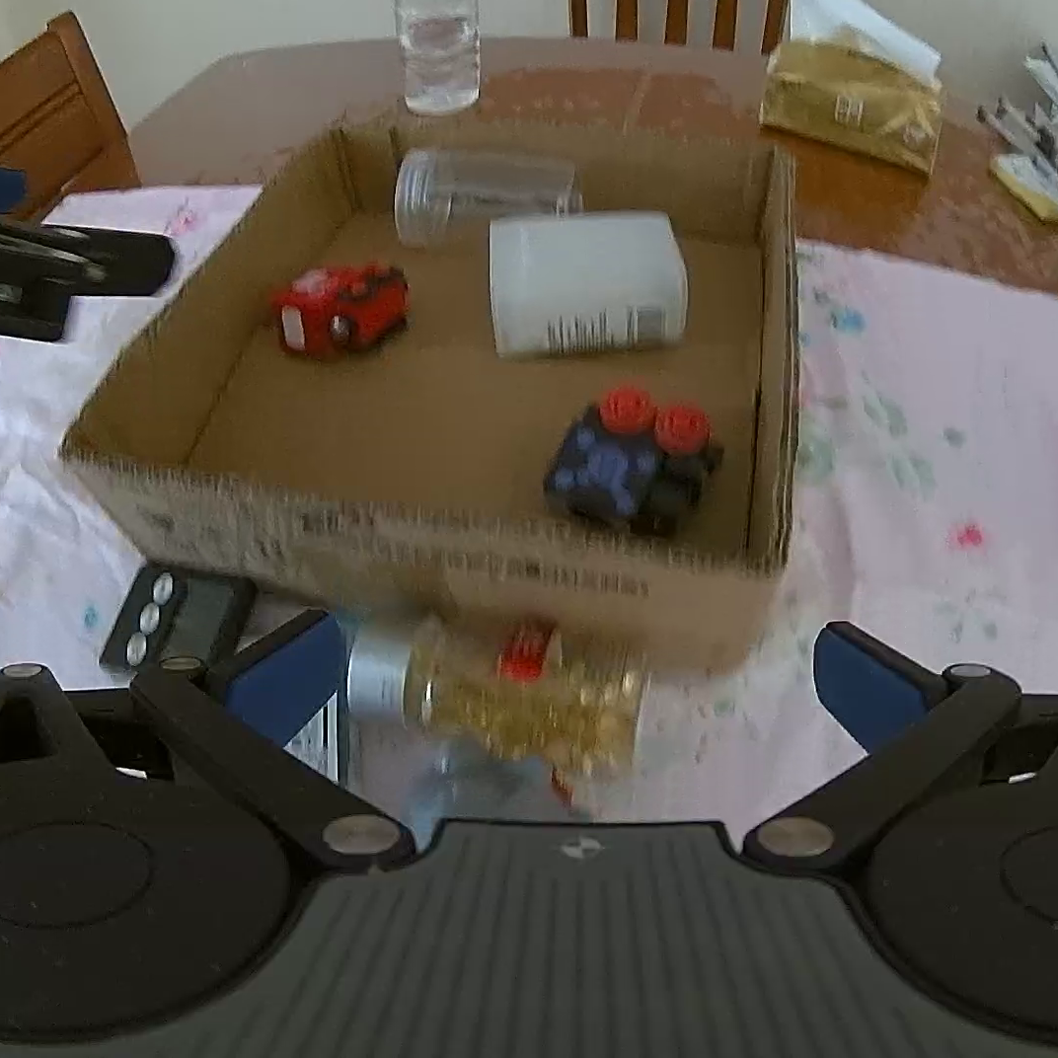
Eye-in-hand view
Query: With the camera held level facing north, which way from centre lies the red toy car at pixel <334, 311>, west or east?
Result: West.
Query: Would nudging the camera leftward bring the red toy car closer to the middle of the view?
Result: Yes.
Query: On a crowded shelf, which would be harder to squeeze into a gap, the cardboard box at pixel <388, 472> or the red toy car?
Result: The cardboard box.
